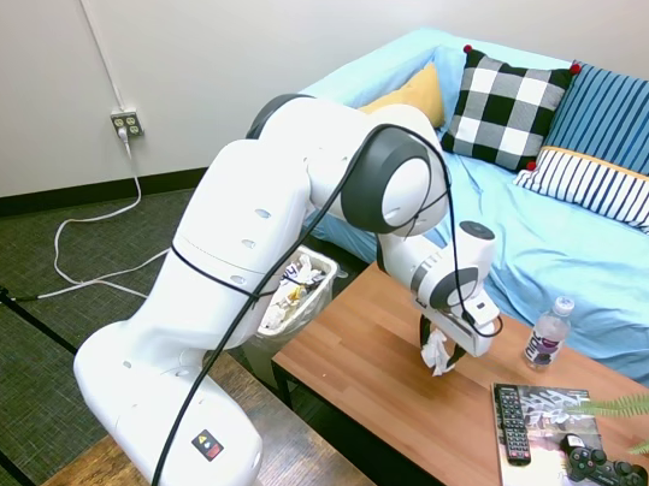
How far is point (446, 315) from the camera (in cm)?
96.0
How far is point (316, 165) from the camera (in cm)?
45.5
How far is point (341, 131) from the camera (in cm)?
44.7
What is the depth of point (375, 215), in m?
0.434
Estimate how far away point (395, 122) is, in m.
0.528
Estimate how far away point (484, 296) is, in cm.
91.3
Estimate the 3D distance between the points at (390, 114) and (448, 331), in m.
0.547
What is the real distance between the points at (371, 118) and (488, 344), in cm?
59.2
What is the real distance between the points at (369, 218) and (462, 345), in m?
0.586
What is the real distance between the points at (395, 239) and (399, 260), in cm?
3.9
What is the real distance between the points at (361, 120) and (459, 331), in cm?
59.1
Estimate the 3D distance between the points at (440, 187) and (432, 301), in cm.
27.7
